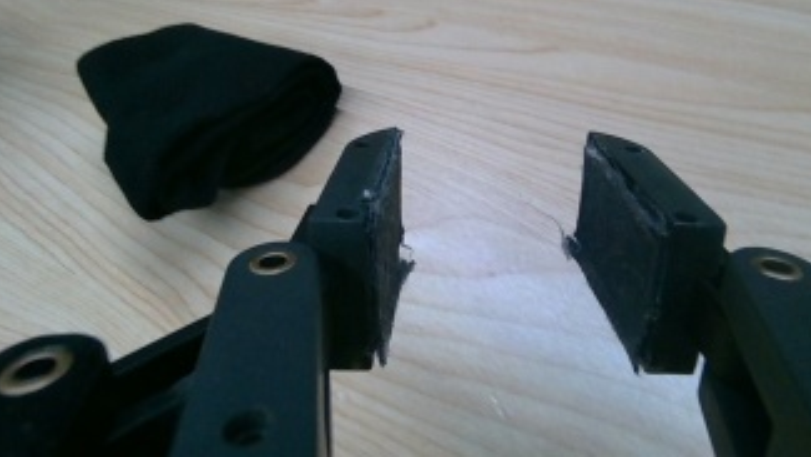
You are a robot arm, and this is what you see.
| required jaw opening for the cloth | 9 cm |
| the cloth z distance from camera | 19 cm |
